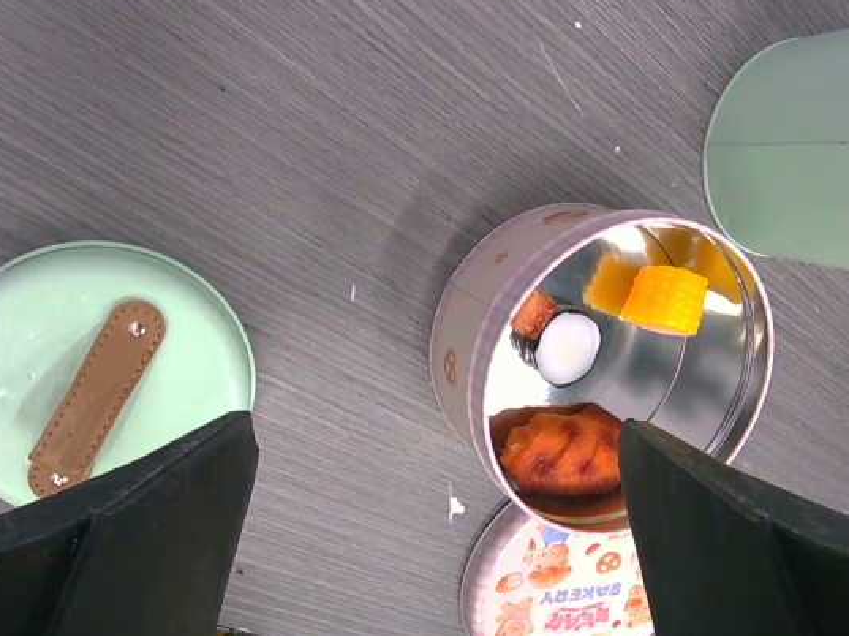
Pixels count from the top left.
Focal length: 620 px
[request] Suppose I flip the picture like a mirror. Where does the green cup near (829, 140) land relative to the printed lid near (555, 600): left or right?
[reply] left
[request] To make 'the printed lid near (555, 600) is ___ the camera than the mint-green lid near (13, 347)' true, which would you put in the blank, closer to or farther from?
[reply] farther from
[request] If the next step is grabbing the mint-green lid near (13, 347), which way, left or right in the camera image, should the gripper head?
[reply] left
[request] Mirror the photo across its vertical centre line. From the mint-green lid near (13, 347), which way is the green cup now, left or right?
[reply] left
[request] If someone looks at this photo as it is, which side, left or right, should they search for the round lunch box tin near (699, 386)?
[reply] right
[request] Moving the printed lid near (555, 600) which way, left or right, would make it more off-centre in the picture?
[reply] right
